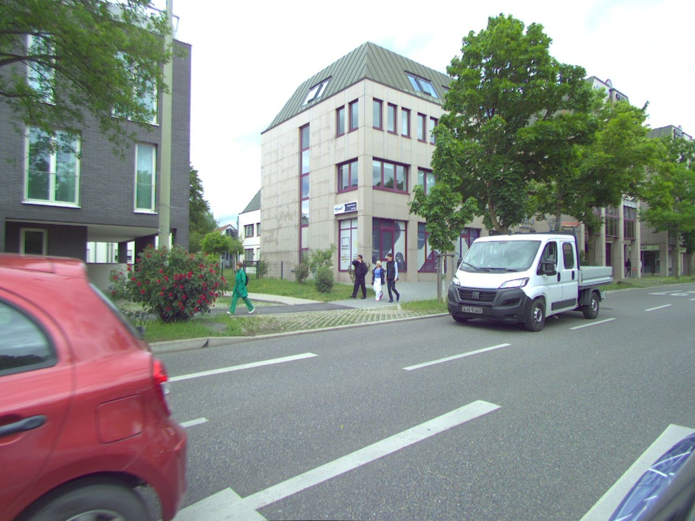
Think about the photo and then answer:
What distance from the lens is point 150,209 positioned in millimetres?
16691

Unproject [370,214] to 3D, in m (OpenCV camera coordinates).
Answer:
(1.23, -2.44, 23.92)

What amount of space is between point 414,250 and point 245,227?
128 ft

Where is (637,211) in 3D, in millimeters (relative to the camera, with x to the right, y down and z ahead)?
(25663, -4241, 40324)

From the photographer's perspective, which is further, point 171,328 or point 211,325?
point 211,325

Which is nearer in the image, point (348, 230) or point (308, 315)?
point (308, 315)

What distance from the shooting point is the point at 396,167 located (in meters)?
25.7

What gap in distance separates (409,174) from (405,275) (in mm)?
5872

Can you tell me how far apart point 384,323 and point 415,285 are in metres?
12.8

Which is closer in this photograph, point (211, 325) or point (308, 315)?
point (211, 325)

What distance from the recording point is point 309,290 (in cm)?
1963

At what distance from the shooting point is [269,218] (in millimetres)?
32048

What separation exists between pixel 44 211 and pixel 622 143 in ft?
82.3

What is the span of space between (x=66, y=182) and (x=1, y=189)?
76.5 inches

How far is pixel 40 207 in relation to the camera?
557 inches

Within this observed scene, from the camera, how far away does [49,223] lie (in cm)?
1547

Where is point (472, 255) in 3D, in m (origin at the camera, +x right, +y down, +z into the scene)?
(3.18, -0.11, 11.31)

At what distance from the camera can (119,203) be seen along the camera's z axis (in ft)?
51.7

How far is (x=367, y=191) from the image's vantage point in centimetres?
2383

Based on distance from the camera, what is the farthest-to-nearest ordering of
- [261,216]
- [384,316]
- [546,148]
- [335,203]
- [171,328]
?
1. [261,216]
2. [335,203]
3. [546,148]
4. [384,316]
5. [171,328]

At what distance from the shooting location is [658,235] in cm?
4594

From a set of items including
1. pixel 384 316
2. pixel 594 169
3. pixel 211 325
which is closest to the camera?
pixel 211 325

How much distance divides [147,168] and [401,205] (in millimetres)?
14325
